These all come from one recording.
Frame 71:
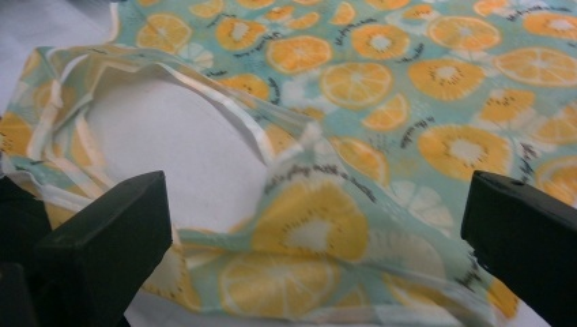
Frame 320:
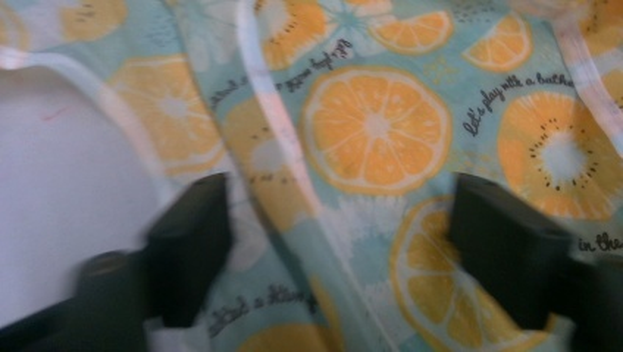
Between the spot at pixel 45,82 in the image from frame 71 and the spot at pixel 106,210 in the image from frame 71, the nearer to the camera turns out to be the spot at pixel 106,210 in the image from frame 71.
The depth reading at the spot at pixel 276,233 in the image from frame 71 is 11.7 centimetres.
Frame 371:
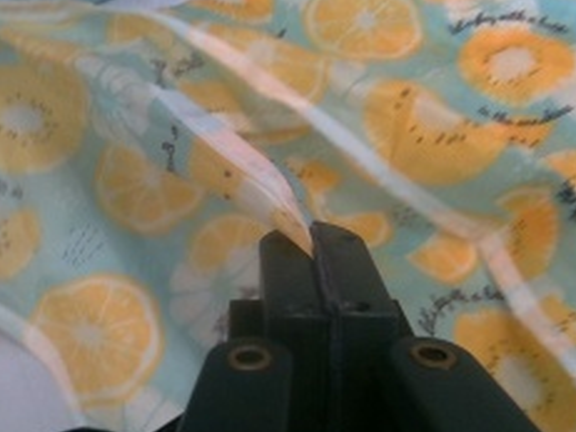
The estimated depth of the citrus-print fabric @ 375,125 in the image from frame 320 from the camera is 11.5 centimetres.
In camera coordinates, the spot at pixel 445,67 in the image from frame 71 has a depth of 20.6 centimetres.
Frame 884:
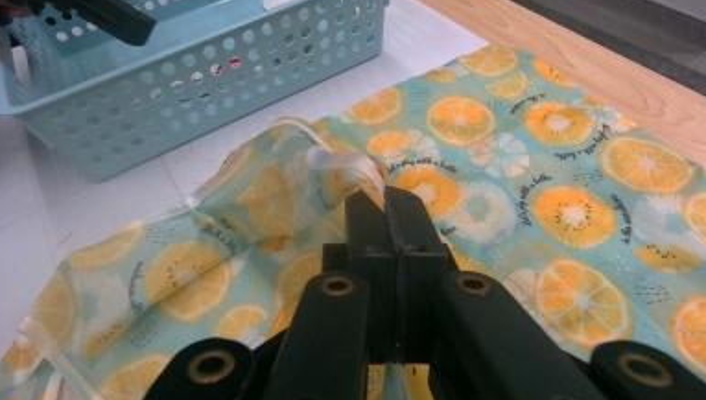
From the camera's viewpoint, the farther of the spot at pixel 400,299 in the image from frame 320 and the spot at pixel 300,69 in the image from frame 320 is the spot at pixel 300,69 in the image from frame 320.
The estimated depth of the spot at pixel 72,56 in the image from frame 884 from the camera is 39.8 centimetres.
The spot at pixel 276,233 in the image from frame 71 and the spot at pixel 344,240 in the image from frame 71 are 2.8 centimetres apart.
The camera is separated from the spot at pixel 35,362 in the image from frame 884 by 21.2 centimetres.
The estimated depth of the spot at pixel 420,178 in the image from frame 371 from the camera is 20.6 centimetres.
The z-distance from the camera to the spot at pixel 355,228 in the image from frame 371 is 20.4 centimetres.
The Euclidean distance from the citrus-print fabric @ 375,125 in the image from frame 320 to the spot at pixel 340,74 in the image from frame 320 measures 2.6 centimetres.
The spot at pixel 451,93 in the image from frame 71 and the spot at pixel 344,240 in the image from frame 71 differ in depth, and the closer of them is the spot at pixel 344,240 in the image from frame 71.
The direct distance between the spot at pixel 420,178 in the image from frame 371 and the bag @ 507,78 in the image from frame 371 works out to 6.5 centimetres.
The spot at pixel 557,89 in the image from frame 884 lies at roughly 31.9 centimetres from the camera.
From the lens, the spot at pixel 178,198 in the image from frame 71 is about 17.4 centimetres away.
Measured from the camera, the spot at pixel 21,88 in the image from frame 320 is 12.3 centimetres away.
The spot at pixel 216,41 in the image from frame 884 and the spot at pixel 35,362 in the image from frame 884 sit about 21.8 centimetres from each other.
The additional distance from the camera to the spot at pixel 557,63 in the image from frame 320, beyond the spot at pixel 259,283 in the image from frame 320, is 2.8 centimetres.
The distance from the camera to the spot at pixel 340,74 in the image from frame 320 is 12.3 centimetres.
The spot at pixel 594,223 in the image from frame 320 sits 10.3 centimetres from the camera.
